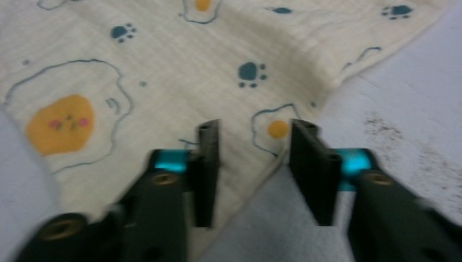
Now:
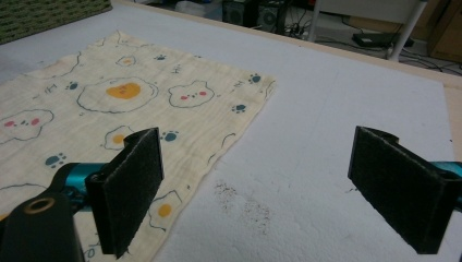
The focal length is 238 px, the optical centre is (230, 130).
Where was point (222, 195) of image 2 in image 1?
[379, 138]
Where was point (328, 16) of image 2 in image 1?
out of view
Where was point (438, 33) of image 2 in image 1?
out of view
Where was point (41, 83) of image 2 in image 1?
out of view
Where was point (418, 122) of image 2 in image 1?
out of view
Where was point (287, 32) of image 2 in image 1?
out of view
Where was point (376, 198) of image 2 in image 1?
on the gripper
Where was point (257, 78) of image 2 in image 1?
out of view
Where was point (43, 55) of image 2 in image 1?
out of view
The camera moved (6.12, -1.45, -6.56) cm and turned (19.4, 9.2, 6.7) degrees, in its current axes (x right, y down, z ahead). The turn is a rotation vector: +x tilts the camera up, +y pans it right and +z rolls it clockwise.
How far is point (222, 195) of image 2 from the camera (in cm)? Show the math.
Match in image 1: (379, 138)
Lens distortion: small
Without the rotation = (379, 138) rotated by (-19.4, -9.2, -6.7) degrees = (341, 203)
Parallax in x = 341 − 222 = 119 px
Pixels from centre = 341 − 230 = 111 px
Depth = (focal length × move right − pixels from centre × move ahead) ÷ parallax = (238 × 6.12 − 111 × (-6.56)) ÷ 119 = (1456.56 − (-728.16)) ÷ 119 = 2184.72 ÷ 119 = 18.4 cm
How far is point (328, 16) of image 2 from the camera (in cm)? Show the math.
Match in image 1: out of view, so can't triangulate
Depth ≈ 243.0 cm
